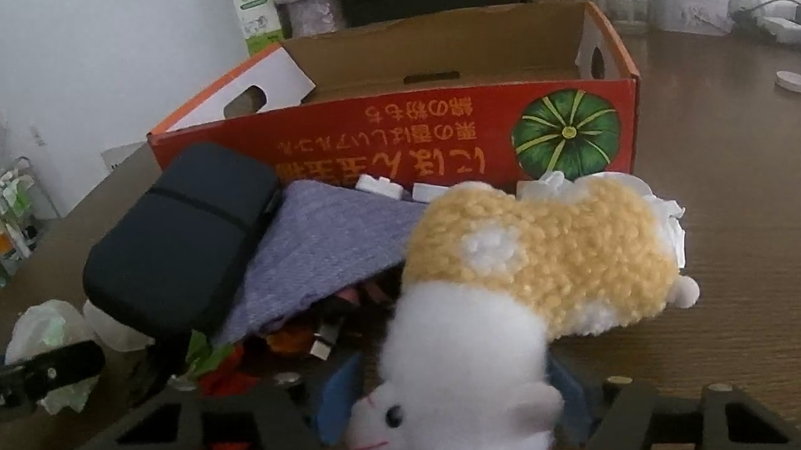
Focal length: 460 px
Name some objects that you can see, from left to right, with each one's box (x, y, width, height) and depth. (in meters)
1. red cardboard box: [148, 2, 491, 186], 0.231 m
2. purple cloth: [215, 180, 210, 165], 0.216 m

